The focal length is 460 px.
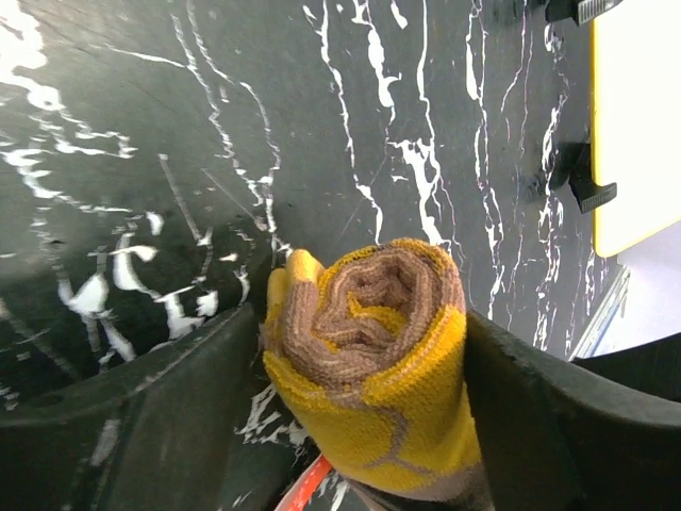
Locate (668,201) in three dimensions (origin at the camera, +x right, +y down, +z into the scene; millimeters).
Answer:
(277, -45, 375)

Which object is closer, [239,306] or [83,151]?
[83,151]

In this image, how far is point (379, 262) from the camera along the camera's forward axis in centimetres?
13.9

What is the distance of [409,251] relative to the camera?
137mm

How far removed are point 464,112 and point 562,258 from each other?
23.6 centimetres

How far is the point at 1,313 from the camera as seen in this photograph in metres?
0.103

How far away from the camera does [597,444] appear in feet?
0.203

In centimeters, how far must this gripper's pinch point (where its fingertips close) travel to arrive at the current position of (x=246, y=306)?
3.4

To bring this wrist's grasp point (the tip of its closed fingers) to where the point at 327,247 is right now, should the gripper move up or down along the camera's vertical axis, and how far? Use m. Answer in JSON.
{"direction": "up", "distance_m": 0.023}

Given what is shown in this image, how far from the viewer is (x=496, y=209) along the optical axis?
0.280 metres

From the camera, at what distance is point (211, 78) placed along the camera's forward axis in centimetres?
12.7

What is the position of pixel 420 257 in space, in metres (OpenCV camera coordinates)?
(0.024, 0.001, 0.135)

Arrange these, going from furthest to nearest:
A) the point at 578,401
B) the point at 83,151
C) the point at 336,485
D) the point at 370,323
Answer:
1. the point at 336,485
2. the point at 370,323
3. the point at 83,151
4. the point at 578,401

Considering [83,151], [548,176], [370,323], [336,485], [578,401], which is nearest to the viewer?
[578,401]

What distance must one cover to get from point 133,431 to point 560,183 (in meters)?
0.360

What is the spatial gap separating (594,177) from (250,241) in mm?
299

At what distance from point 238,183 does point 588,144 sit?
34.5 centimetres

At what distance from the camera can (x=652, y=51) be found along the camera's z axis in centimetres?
28.7

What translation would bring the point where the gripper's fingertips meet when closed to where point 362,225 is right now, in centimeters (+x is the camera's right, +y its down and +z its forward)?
(0.6, -3.2, 3.9)

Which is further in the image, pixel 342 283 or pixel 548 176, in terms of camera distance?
pixel 548 176

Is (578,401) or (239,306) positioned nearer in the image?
(578,401)

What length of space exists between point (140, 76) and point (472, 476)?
153 millimetres

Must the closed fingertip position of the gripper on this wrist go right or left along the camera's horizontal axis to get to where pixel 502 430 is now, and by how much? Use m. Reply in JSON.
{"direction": "right", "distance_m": 0.034}

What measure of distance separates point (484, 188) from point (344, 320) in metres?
0.162

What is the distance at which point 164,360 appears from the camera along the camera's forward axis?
0.328 feet

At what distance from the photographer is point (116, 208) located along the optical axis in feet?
0.380

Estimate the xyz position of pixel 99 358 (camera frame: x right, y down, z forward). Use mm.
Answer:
(-62, 27, 120)
